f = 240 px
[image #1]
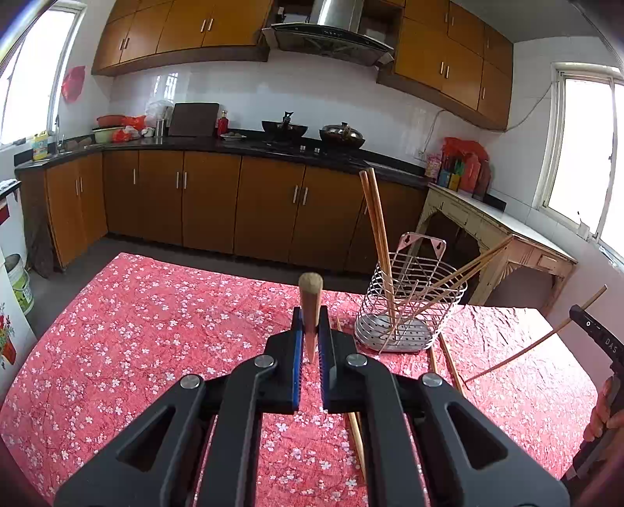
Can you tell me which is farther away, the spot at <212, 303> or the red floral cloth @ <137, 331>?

the spot at <212, 303>

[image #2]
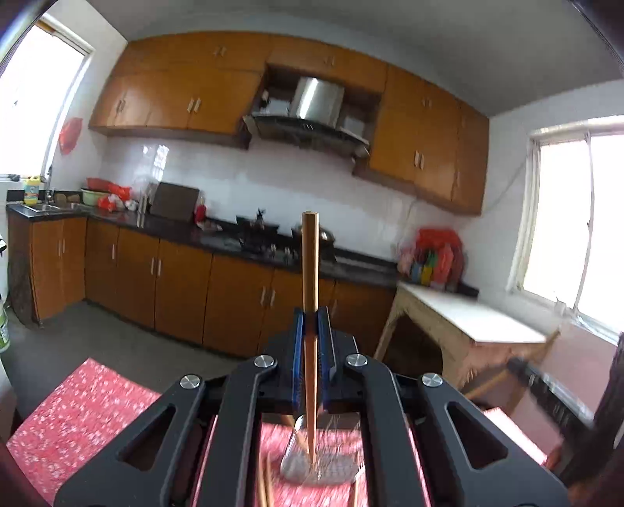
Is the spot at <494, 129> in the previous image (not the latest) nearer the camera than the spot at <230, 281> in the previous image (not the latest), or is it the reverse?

the spot at <230, 281> in the previous image (not the latest)

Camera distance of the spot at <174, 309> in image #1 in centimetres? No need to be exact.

about 32 centimeters

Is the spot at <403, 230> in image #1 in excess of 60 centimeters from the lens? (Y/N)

Y

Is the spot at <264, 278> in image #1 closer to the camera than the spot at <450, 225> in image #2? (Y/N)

Y

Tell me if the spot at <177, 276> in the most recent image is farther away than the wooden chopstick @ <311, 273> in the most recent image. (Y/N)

Y

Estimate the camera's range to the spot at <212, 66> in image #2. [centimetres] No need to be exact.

about 129 centimeters

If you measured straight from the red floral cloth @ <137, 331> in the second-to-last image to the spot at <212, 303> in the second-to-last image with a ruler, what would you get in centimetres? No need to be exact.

about 13 centimeters

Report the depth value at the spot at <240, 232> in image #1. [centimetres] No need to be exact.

about 150 centimeters

